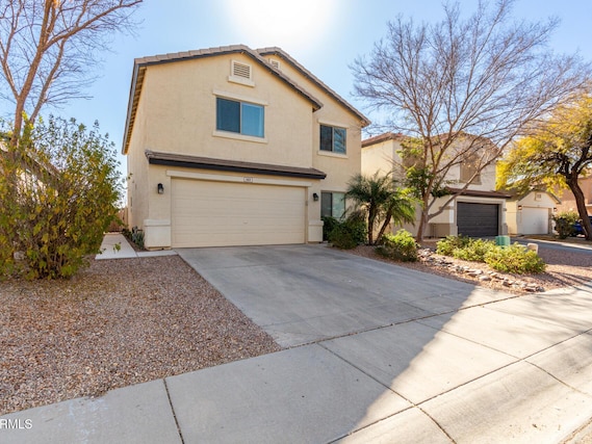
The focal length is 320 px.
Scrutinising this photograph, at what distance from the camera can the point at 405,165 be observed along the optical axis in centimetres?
1605

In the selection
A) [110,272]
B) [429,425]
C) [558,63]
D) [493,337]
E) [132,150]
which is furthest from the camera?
[132,150]

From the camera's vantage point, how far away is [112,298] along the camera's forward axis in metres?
5.15

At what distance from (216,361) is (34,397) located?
158 cm

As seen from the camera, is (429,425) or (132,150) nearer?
(429,425)

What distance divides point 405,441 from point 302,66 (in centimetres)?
1563

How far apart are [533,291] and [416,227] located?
11.3 meters

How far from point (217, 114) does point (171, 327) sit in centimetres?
915

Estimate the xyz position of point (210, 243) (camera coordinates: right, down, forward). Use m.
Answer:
(-3.05, 0.77, 11.24)

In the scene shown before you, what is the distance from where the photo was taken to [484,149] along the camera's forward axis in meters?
13.1

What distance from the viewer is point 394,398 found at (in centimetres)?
294

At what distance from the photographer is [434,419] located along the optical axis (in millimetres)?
2711

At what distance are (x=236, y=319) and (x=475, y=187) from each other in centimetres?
2086

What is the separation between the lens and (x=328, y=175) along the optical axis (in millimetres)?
14829

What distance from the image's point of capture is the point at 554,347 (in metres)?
4.17

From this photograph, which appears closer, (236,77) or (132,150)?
(236,77)

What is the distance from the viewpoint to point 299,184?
42.2ft

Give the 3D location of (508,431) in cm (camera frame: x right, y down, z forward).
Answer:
(178, 175, 268)

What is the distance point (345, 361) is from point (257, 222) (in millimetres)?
8933

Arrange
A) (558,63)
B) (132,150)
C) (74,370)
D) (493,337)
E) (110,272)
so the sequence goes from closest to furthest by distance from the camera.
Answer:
(74,370) → (493,337) → (110,272) → (558,63) → (132,150)

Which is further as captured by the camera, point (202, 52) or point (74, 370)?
point (202, 52)

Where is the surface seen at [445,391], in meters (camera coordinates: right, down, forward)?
(1.45, 1.64, 3.09)

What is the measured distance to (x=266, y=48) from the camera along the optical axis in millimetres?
14517
